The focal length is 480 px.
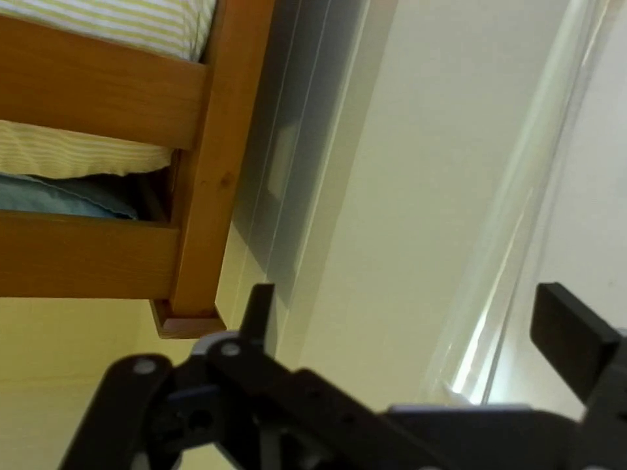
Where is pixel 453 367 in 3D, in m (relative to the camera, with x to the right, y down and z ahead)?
(0.082, 0.078, 0.279)

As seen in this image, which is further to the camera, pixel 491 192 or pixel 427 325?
pixel 427 325

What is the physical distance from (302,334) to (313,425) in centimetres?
39.6

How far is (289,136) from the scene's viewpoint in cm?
55.2

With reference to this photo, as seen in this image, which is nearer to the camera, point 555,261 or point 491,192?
point 555,261

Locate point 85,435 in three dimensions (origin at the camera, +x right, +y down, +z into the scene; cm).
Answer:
(-4.1, 3.6, 8.6)

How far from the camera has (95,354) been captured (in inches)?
62.49

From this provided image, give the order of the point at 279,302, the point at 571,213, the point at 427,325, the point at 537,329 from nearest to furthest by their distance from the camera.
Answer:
1. the point at 537,329
2. the point at 571,213
3. the point at 427,325
4. the point at 279,302

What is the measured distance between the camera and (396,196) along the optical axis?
32.7cm

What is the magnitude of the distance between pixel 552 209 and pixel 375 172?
0.459ft

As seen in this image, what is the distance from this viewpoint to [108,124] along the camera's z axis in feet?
1.283

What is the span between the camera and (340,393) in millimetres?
91

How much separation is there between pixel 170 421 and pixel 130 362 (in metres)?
0.017

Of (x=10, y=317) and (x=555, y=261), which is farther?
(x=10, y=317)

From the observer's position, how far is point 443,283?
0.937ft

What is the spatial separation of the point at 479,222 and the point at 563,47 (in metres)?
0.095

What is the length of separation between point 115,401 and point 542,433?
0.082m

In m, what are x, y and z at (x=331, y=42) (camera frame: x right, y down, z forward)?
(0.018, -0.192, 0.478)

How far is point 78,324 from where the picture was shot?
1.527 meters

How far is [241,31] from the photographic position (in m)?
0.392

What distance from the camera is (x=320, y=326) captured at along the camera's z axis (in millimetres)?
400

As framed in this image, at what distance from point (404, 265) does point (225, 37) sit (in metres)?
0.235

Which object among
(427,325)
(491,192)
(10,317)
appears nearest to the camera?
(491,192)
